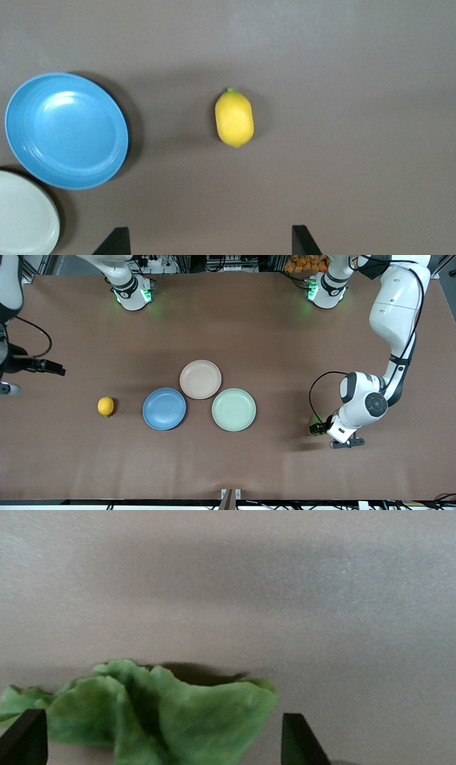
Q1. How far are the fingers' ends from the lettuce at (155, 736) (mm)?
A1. Approximately 13 millimeters

